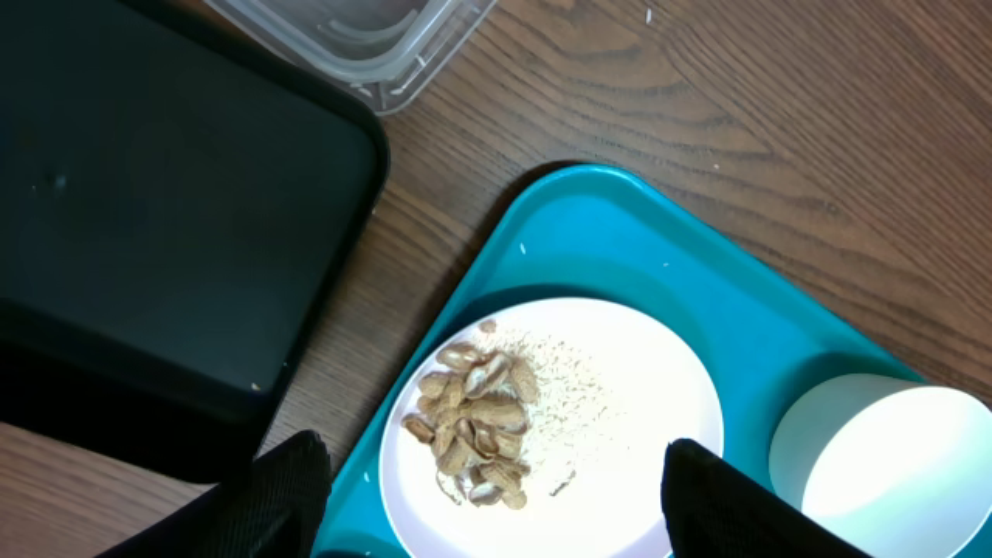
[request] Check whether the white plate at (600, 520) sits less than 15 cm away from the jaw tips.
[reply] no
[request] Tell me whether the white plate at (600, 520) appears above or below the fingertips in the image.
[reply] below
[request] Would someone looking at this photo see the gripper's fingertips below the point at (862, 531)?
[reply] no
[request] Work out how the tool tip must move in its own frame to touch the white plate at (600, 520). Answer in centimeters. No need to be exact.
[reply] 6 cm right, then 19 cm down, then 13 cm forward
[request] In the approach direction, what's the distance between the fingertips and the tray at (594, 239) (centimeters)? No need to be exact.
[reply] 17 cm
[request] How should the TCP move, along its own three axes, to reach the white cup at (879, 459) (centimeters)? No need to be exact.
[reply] 24 cm right, then 16 cm down, then 16 cm forward
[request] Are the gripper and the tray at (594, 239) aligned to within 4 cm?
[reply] no
